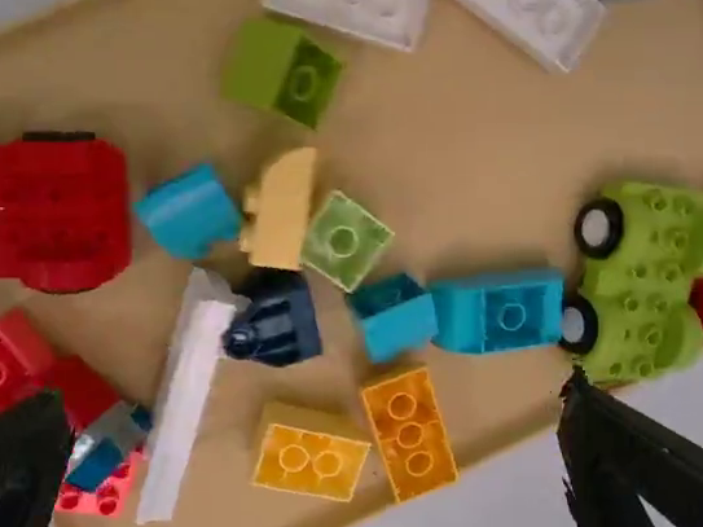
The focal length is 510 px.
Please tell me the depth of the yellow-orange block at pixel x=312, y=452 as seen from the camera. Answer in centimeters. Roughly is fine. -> approximately 23cm
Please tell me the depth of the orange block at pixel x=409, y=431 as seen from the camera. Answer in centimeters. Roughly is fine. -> approximately 24cm
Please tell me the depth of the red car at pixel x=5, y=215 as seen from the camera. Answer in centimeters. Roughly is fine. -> approximately 18cm
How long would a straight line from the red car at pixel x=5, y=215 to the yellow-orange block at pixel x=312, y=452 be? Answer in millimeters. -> approximately 160mm
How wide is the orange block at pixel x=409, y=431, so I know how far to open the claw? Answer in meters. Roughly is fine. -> approximately 0.03m
